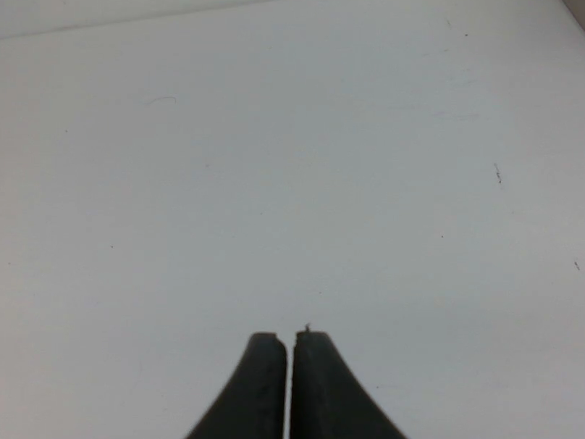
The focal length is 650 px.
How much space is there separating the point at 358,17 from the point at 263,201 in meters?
0.227

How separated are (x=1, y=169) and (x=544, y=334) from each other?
0.325 metres

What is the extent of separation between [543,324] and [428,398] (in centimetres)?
6.2

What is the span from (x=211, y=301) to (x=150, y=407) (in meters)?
0.057

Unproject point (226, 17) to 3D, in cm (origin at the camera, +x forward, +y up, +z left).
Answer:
(53.8, 16.6, 5.5)

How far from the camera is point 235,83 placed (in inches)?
17.88

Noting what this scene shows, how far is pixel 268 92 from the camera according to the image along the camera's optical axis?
1.446ft

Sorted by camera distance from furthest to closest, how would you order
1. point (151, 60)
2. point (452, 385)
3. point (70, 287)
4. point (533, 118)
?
point (151, 60) > point (533, 118) > point (70, 287) > point (452, 385)

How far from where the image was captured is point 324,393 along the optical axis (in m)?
0.092

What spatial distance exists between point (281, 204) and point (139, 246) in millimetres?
78

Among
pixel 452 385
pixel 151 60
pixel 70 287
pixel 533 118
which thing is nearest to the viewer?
pixel 452 385

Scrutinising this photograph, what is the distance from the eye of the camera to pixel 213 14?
54.6 centimetres

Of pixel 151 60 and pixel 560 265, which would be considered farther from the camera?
pixel 151 60

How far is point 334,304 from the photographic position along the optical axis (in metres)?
0.296

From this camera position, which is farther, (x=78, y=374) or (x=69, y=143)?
(x=69, y=143)

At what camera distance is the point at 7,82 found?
1.620 ft

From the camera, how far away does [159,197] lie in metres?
0.366

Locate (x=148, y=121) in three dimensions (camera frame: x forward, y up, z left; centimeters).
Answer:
(42.7, 6.5, 9.5)

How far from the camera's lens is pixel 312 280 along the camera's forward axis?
30.8 centimetres

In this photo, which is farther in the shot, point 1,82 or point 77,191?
point 1,82

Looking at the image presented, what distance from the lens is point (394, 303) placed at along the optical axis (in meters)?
0.293

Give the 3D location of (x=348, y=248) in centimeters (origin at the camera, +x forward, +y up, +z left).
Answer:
(32.1, -1.4, -2.7)

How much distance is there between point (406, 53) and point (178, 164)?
0.607 feet
